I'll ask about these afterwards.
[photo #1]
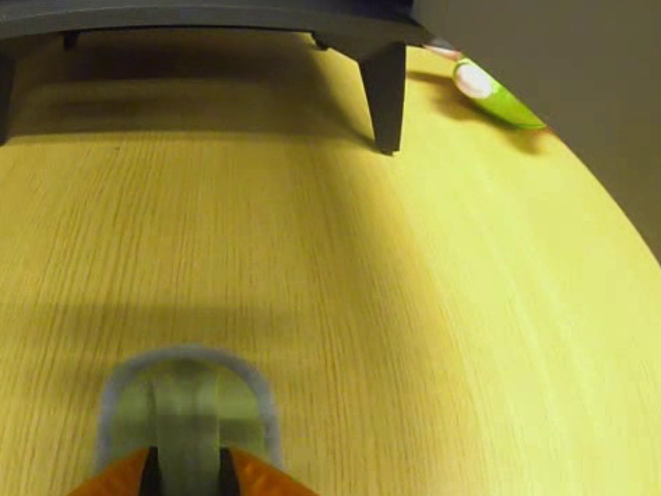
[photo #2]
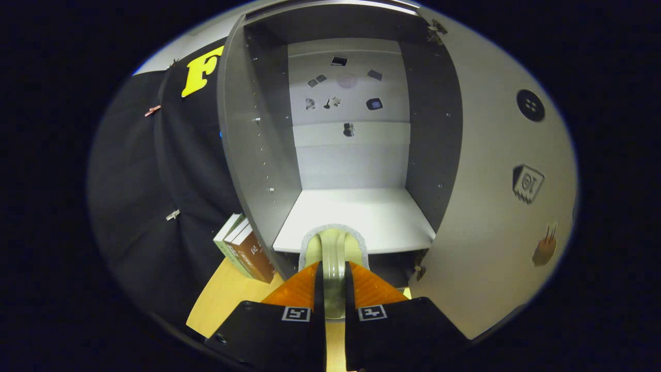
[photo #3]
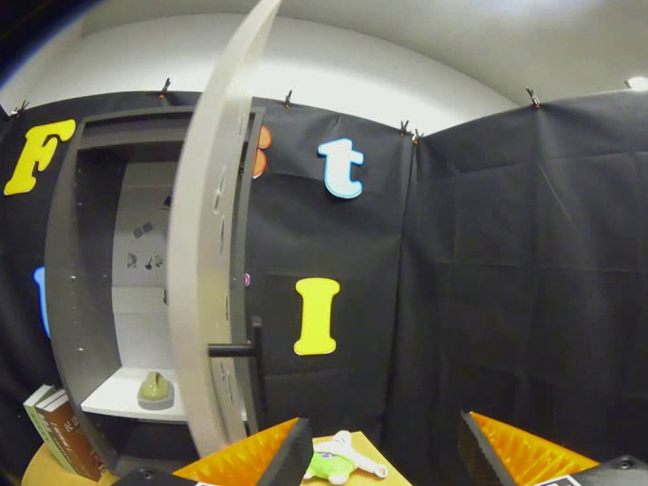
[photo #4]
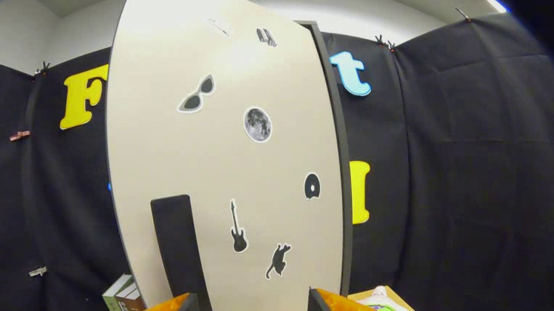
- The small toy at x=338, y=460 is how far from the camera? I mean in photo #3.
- 0.594 m
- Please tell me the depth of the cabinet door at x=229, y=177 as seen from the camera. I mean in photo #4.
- 0.233 m
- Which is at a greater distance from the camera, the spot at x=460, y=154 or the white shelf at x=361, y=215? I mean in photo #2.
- The white shelf at x=361, y=215
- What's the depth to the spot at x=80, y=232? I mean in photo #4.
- 0.693 m
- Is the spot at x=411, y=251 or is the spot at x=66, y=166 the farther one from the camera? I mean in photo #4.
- The spot at x=411, y=251
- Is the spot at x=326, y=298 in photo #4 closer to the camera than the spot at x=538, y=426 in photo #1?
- Yes
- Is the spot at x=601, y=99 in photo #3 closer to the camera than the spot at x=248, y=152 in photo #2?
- No
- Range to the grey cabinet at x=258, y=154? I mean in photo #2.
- 0.285 m
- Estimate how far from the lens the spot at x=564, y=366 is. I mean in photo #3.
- 0.566 m
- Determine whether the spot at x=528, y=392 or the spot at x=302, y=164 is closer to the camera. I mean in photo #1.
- The spot at x=528, y=392
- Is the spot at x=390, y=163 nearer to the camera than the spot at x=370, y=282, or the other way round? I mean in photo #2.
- The spot at x=370, y=282
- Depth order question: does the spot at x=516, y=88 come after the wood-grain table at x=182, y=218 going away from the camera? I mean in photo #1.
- No
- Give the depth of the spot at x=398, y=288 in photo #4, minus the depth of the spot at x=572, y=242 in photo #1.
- 0.728 m
